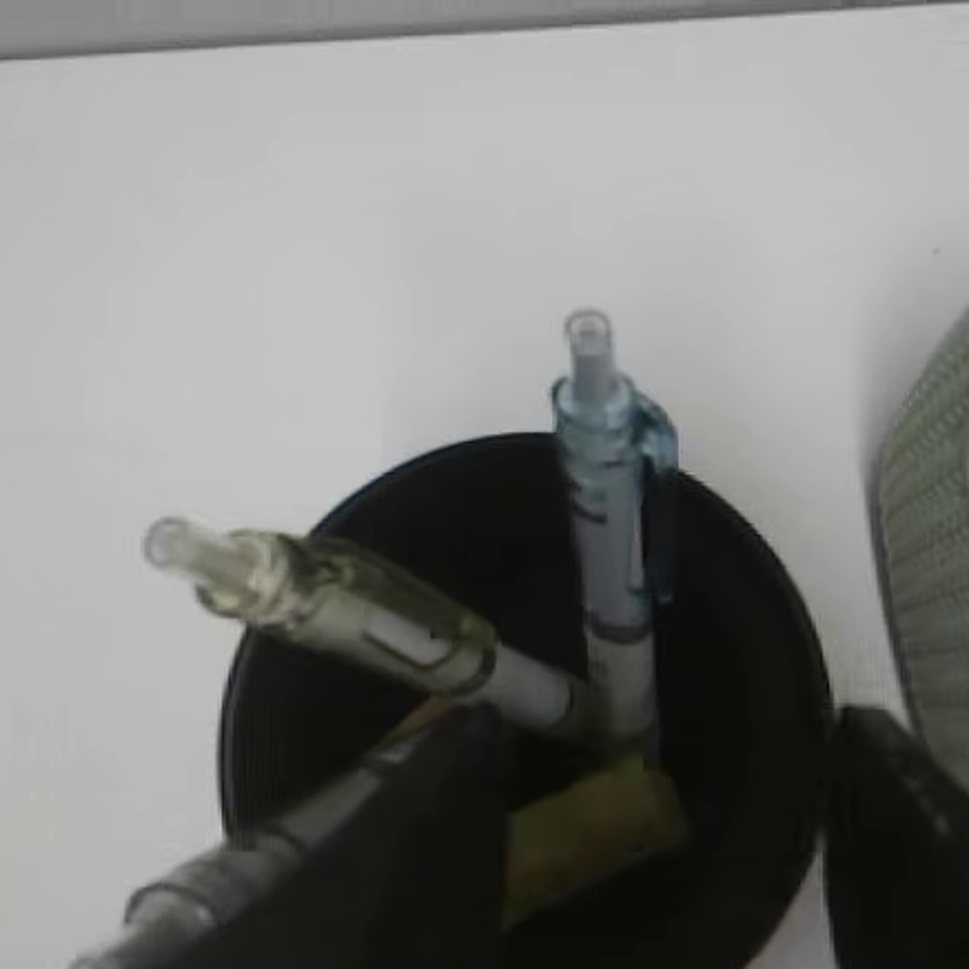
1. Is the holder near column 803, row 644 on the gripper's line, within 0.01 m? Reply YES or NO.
NO
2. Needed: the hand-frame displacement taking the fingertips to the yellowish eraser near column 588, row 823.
0.01 m to the left, 0.04 m down, 0.05 m forward
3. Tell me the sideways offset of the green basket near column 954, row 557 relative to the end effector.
0.06 m to the right
